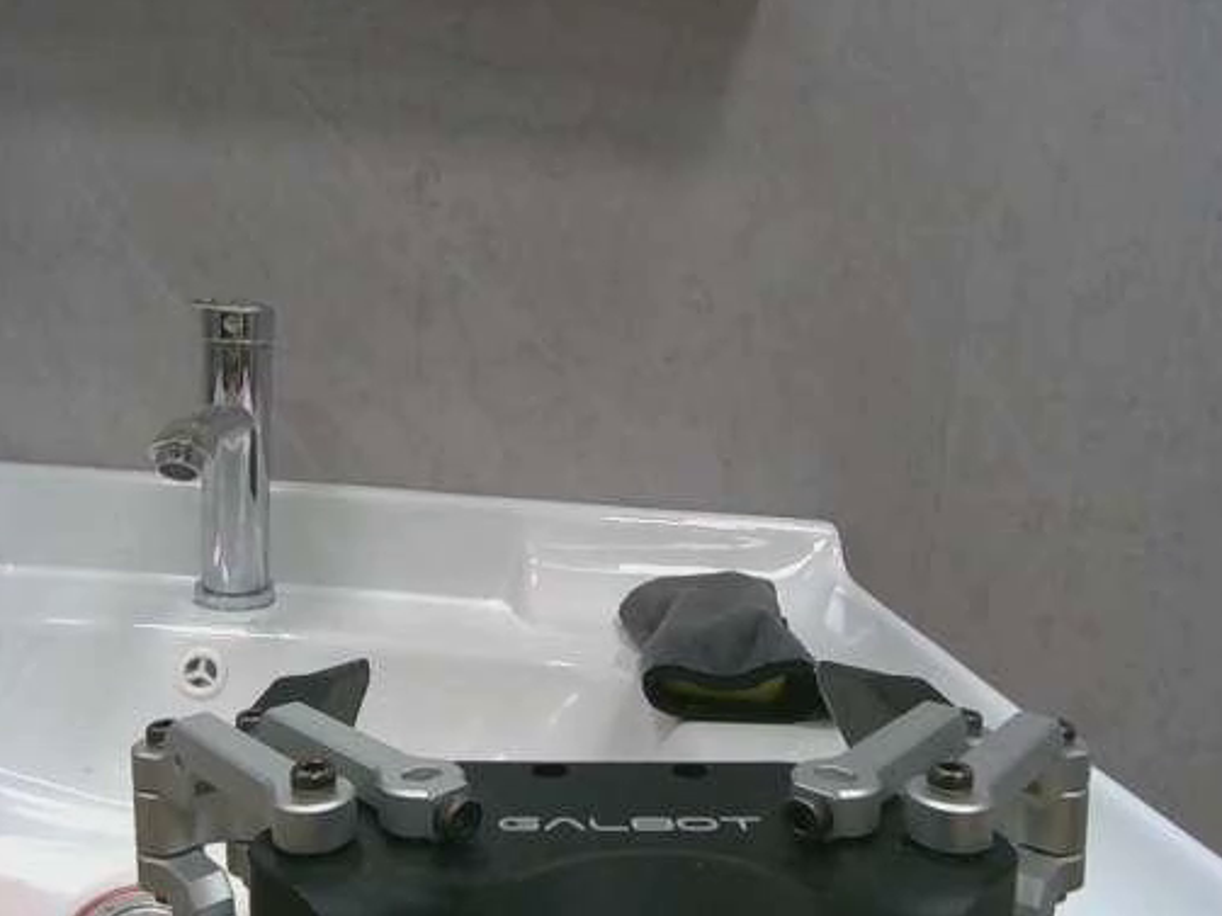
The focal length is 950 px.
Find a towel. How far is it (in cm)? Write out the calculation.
Pixel: (720, 645)
Edges: (636, 654), (801, 644)
Apparent span = √((801 − 636)² + (654 − 644)²) = 165 px
Physical span ≈ 8.5 cm
Distance from the camera = focal length × physical span / apparent span = 950 × 8.5 / 165 = 48.9 cm
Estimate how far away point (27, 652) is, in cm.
55.3
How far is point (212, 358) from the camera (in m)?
0.57
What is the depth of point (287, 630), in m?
0.58
